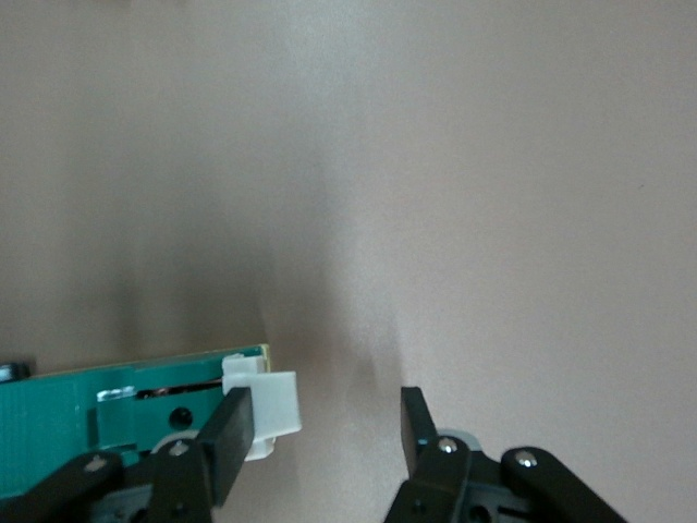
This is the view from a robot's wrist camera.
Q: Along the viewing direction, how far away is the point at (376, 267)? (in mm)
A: I'd say 218 millimetres.
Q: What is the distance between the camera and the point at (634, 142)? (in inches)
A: Looks like 9.6 inches.
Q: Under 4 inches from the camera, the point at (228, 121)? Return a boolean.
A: false
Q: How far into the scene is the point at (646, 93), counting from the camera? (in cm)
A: Somewhere near 25.0 centimetres.
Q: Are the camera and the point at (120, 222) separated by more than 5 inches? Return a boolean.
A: true
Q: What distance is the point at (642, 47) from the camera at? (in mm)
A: Around 254 millimetres.
